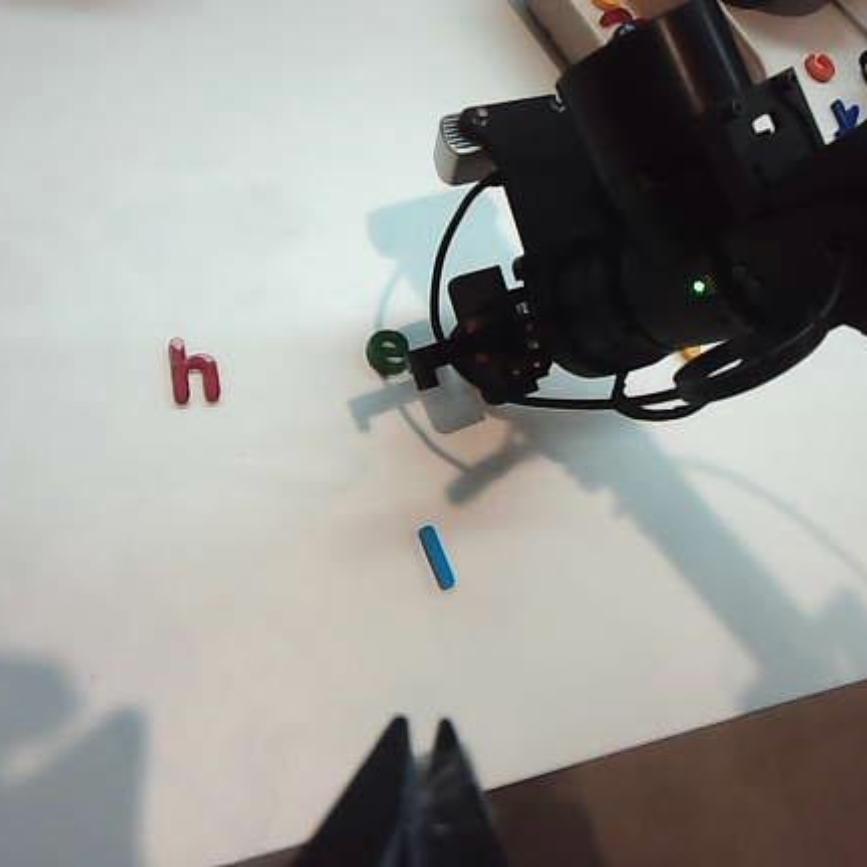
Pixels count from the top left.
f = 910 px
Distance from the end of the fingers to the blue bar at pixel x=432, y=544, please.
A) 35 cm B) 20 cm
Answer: A) 35 cm
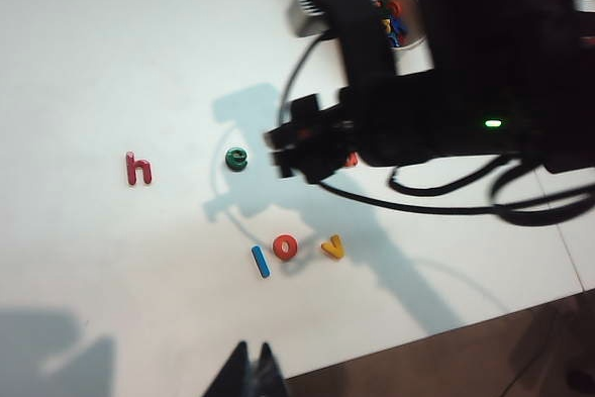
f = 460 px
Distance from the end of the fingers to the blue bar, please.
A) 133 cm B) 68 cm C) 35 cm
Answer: C) 35 cm
